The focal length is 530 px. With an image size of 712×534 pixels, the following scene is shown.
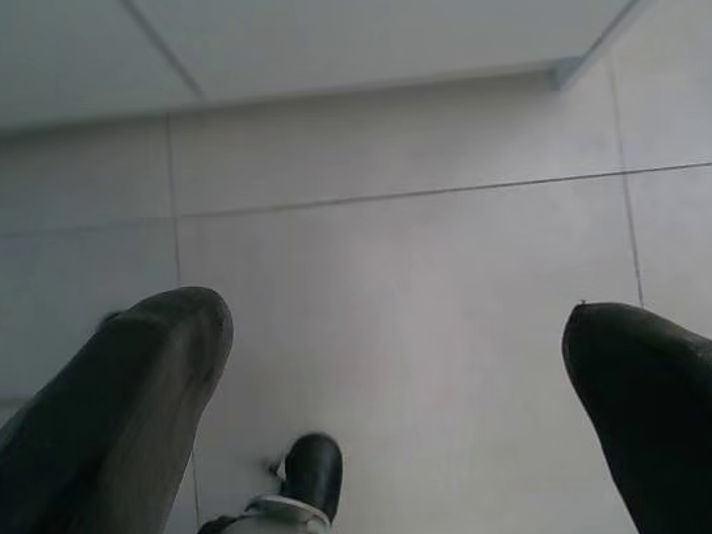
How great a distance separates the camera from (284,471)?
0.64 m

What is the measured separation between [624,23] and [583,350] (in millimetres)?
538

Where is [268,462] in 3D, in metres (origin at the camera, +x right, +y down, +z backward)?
(-0.107, 0.240, -0.648)

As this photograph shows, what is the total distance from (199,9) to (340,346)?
1.293 ft

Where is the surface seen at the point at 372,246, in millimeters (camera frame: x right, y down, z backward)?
(20, -25, -662)

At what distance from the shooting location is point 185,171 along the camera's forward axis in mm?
668

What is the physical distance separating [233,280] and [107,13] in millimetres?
318

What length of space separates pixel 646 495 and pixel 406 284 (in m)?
0.59

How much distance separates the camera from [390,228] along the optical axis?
664mm

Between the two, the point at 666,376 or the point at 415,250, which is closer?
the point at 666,376

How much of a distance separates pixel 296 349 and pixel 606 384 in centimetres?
58.4

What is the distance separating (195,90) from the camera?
23.15 inches

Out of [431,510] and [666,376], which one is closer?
[666,376]

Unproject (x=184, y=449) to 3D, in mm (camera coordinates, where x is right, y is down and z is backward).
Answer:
(-27, 28, -82)

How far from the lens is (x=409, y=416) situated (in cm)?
65.7

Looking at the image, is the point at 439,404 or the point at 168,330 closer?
the point at 168,330

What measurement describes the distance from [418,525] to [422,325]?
0.25 metres

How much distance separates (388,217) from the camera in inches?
26.16

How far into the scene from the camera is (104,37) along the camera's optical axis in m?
0.48

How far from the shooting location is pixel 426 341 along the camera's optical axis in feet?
2.17

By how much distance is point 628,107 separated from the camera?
67.6 cm
